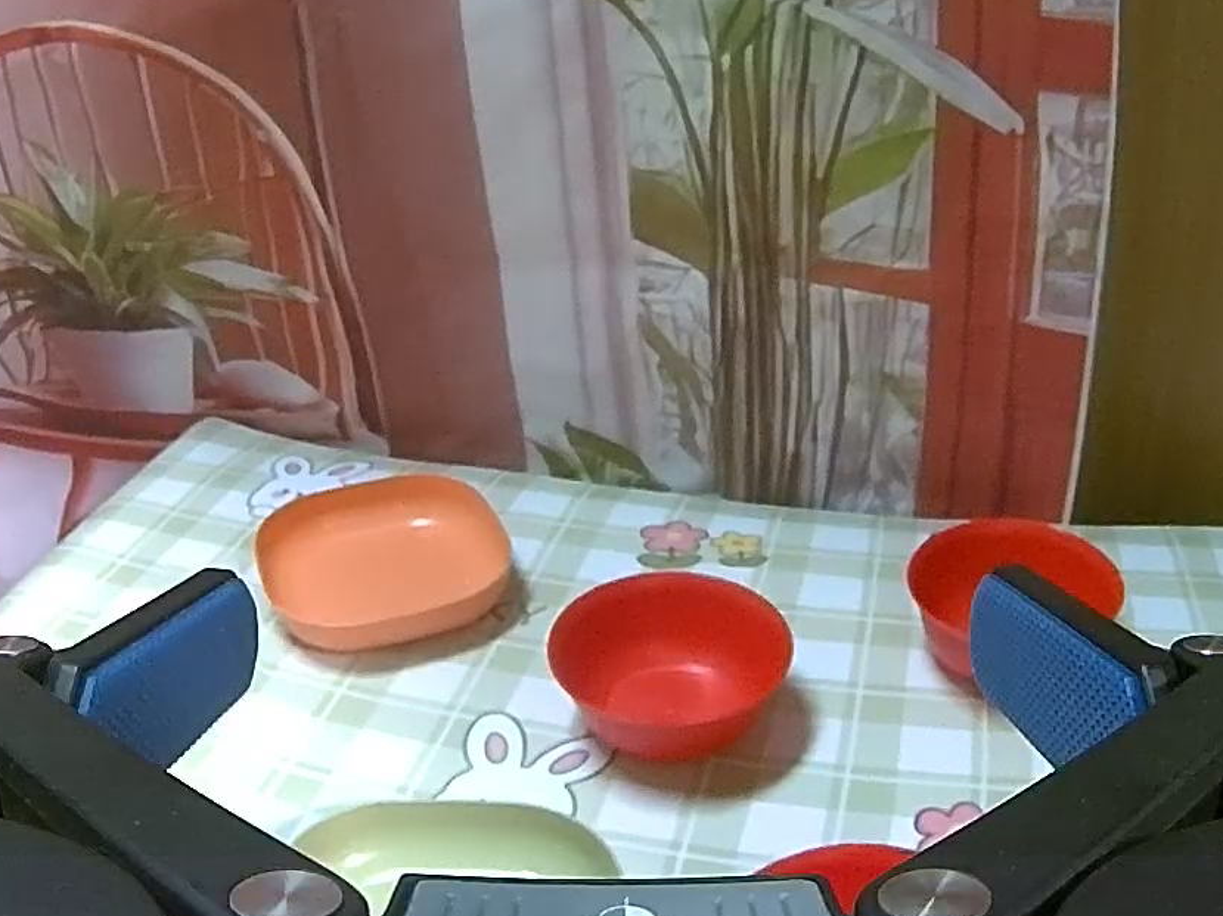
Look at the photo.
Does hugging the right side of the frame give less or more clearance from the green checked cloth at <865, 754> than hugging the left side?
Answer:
less
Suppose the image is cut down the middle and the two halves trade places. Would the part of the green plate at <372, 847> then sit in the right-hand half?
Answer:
yes
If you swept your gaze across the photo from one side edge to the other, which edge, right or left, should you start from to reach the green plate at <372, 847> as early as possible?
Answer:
left
